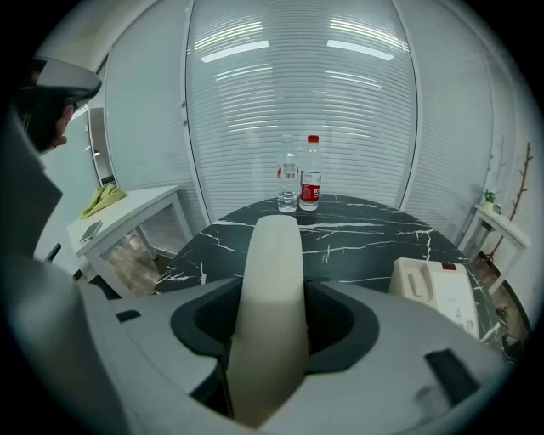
| distant one of point (348,254), point (171,256) | point (171,256) |
| point (261,211) z distance from camera | 40.7 cm |
| point (246,222) to point (252,269) dist | 25.6 cm |
| point (252,269) observed depth | 10.7 cm |
| camera proximity point (217,145) vs point (246,222) | point (246,222) |
| point (190,117) distance to camera | 46.6 cm |
| point (217,145) to point (171,256) straight line | 120.5 cm |
| dist point (190,117) to point (348,254) | 81.5 cm |
